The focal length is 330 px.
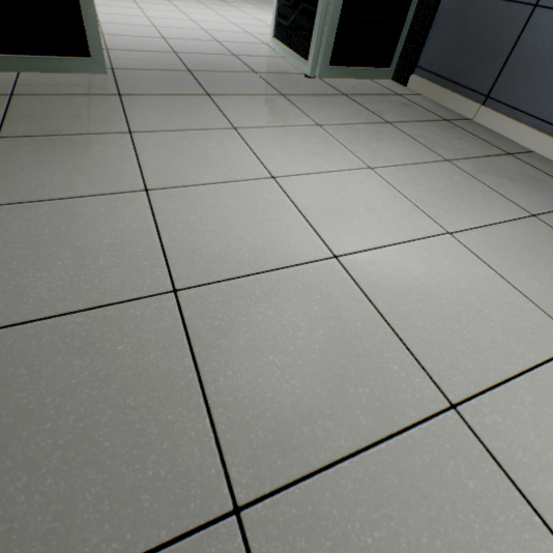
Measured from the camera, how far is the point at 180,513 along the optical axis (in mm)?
555

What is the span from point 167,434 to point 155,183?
0.89 m

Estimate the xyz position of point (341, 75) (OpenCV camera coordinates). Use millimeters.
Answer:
(523, -1636, 2602)

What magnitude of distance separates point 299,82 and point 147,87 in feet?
3.66

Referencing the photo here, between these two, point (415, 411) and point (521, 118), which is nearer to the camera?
point (415, 411)

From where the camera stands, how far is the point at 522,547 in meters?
0.60

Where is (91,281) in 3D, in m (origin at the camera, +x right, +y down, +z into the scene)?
(-0.48, 0.01, 0.85)

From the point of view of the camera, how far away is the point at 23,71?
1.81m

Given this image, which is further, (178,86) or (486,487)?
(178,86)

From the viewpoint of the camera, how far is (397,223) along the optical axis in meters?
1.24

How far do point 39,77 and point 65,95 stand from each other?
0.34 metres

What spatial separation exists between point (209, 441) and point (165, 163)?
108 centimetres

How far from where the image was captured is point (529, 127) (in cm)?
199

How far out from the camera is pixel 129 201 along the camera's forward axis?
43.6 inches

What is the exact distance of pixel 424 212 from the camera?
51.9 inches

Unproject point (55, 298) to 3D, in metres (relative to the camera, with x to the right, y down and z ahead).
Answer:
(-0.54, 0.05, 0.80)

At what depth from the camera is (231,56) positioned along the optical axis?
8.82 feet

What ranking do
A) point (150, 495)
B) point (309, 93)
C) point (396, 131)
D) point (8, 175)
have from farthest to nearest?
1. point (309, 93)
2. point (396, 131)
3. point (8, 175)
4. point (150, 495)

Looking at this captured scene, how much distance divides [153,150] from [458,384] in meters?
1.36

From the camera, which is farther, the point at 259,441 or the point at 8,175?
the point at 8,175

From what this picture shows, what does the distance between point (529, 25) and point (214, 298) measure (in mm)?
2451

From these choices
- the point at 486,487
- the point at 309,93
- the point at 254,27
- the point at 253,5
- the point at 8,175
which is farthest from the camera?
the point at 253,5

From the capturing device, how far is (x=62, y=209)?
1029 millimetres
